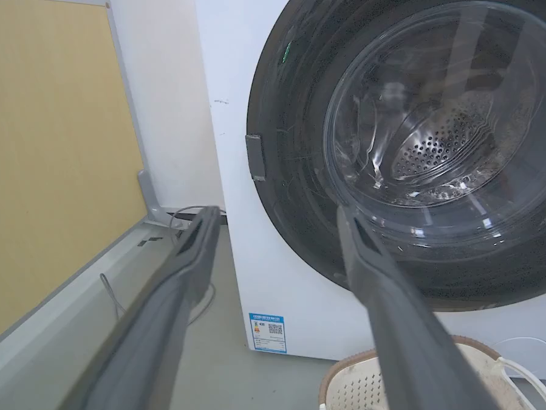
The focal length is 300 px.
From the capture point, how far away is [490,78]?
348mm

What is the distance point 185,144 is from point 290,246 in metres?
0.739

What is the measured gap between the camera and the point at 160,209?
1.158 metres

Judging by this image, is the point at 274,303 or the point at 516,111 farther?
the point at 274,303

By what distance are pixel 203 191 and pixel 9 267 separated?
59.4 centimetres

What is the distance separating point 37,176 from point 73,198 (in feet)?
0.402

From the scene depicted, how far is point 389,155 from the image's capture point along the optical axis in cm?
43.1

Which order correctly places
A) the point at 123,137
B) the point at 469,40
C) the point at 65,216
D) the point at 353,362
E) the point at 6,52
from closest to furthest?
the point at 469,40 < the point at 353,362 < the point at 6,52 < the point at 65,216 < the point at 123,137

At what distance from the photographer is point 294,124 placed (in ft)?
1.233

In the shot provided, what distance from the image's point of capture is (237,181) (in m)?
0.445

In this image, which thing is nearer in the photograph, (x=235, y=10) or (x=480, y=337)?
(x=235, y=10)

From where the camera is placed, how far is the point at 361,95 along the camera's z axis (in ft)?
1.271

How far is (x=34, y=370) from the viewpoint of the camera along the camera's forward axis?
2.229 feet

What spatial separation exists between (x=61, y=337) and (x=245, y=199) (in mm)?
672

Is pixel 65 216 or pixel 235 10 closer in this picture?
pixel 235 10

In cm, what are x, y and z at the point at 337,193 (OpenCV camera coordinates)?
(9.7, -1.7, 44.4)

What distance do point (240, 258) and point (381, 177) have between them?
0.269 metres

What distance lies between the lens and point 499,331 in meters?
0.478

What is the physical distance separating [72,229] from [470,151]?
94.7 cm

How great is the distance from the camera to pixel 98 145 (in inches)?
35.03

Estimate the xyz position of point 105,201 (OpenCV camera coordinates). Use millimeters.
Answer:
(-520, -11, 942)

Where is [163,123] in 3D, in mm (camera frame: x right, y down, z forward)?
(-375, -280, 1025)

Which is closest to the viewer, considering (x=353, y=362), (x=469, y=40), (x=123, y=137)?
(x=469, y=40)
